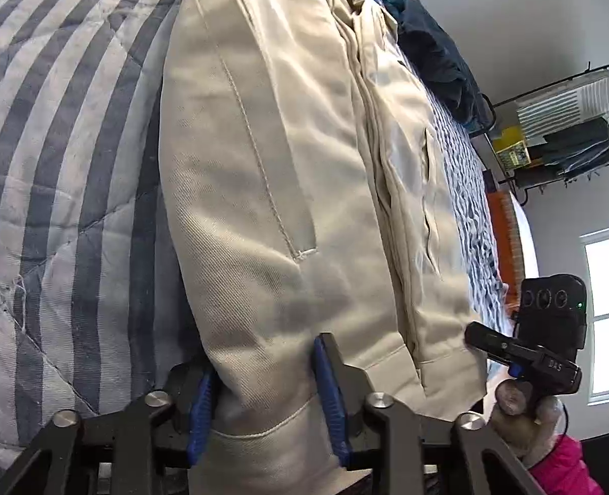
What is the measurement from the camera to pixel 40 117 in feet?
0.29

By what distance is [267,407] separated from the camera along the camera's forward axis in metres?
0.10

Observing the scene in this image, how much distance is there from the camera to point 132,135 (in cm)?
12.1

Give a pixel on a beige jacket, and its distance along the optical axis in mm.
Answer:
(265, 184), 118 mm

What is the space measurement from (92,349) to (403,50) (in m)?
0.66

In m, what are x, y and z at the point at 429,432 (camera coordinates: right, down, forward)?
(0.037, 0.051, 0.073)

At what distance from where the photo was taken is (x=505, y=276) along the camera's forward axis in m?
1.73

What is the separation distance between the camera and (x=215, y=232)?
102 mm

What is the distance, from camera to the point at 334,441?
0.08 meters

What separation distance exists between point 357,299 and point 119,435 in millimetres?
118

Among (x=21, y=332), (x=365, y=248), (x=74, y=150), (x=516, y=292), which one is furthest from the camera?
(x=516, y=292)

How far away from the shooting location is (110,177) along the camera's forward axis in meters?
0.11

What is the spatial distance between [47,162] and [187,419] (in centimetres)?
11.1

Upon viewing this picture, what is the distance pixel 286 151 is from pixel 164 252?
65 millimetres

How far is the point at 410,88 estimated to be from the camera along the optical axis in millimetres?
322

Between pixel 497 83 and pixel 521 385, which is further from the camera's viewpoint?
pixel 497 83

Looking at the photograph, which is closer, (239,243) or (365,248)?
(239,243)

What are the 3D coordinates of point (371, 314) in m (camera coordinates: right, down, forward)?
(0.035, 0.034, 0.155)
